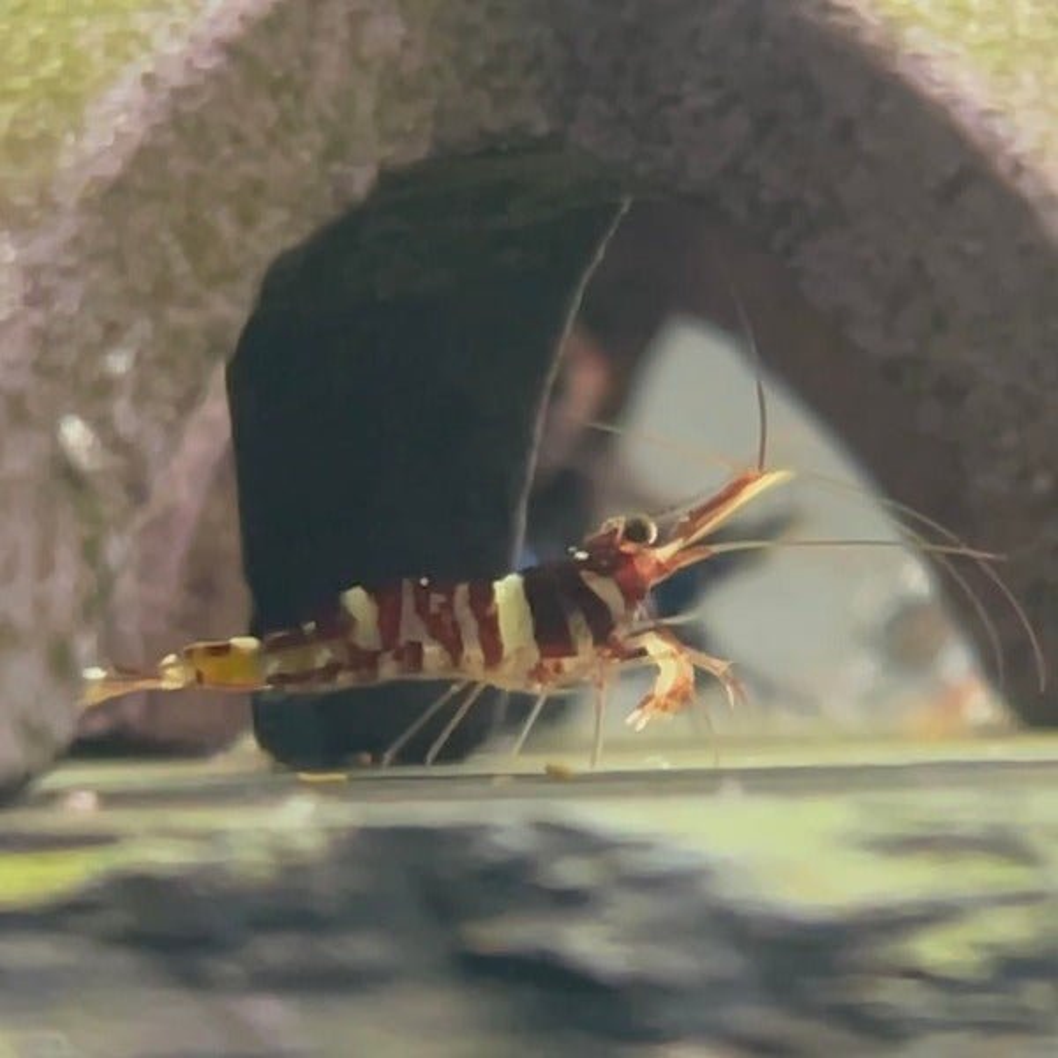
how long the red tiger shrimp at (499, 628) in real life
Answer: It measures roughly 0.032m.
